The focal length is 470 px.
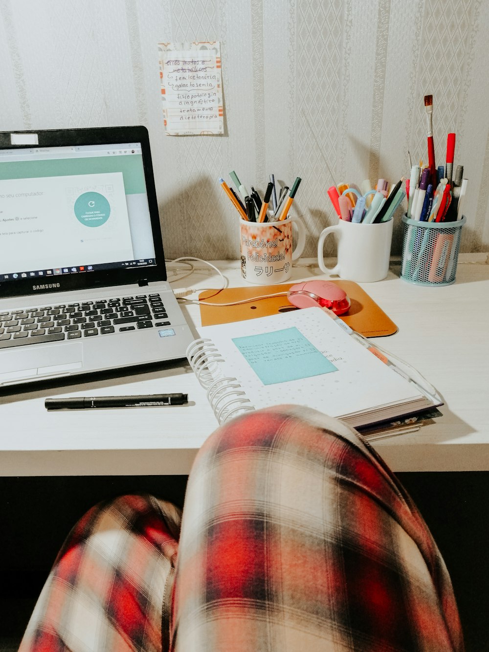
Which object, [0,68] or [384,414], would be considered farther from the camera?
[0,68]

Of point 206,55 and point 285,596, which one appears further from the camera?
point 206,55

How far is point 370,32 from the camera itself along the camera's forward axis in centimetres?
83

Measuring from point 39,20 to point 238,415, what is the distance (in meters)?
0.83

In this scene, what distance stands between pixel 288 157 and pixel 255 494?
731 mm

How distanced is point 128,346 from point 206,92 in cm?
53

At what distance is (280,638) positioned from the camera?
0.31 meters

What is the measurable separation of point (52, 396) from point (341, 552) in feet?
1.33

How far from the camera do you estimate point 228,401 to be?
537mm

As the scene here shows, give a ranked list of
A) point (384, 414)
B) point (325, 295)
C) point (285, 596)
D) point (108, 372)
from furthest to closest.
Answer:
1. point (325, 295)
2. point (108, 372)
3. point (384, 414)
4. point (285, 596)

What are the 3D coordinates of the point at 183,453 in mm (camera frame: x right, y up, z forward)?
(-66, -137, 503)

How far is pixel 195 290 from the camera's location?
2.90 feet

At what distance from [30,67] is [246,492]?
34.7 inches

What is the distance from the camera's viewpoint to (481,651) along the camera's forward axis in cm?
87

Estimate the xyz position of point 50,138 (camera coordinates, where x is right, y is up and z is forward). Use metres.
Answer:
(-0.32, 0.31, 0.77)

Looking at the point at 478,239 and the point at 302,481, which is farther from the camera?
the point at 478,239

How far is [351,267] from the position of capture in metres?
0.87

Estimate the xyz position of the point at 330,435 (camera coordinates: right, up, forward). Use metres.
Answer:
(0.07, -0.09, 0.39)

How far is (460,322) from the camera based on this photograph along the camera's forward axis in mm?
719

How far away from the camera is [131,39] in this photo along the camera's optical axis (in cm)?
85

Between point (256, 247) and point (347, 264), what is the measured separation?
0.18 metres

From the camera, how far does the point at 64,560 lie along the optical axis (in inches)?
22.5

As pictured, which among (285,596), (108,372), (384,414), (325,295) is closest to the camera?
(285,596)
